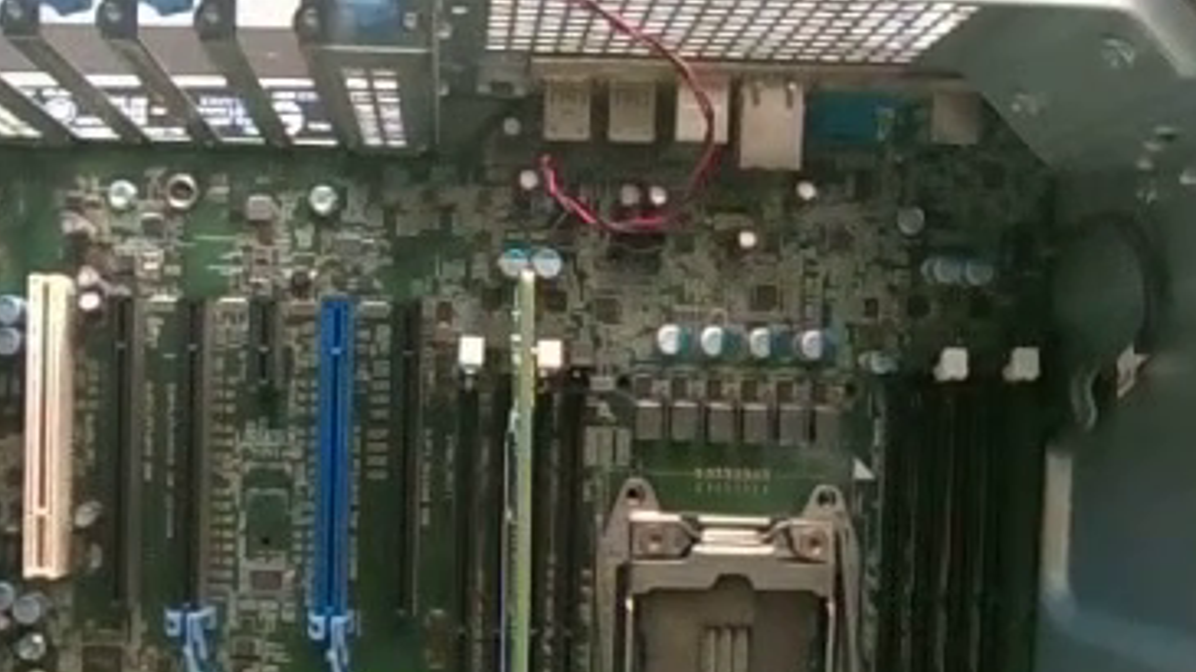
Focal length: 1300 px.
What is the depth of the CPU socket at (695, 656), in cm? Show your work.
Actual span ≈ 7.6 cm
Opposite edges: (599, 655), (858, 659)
Span in pixels = √((858 − 599)² + (659 − 655)²) = 259 px
Depth = focal length × actual span ÷ span in pixels = 1300 × 7.6 ÷ 259 = 38.1 cm
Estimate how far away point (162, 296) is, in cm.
37.5
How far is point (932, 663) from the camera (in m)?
0.377
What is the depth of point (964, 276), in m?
0.369
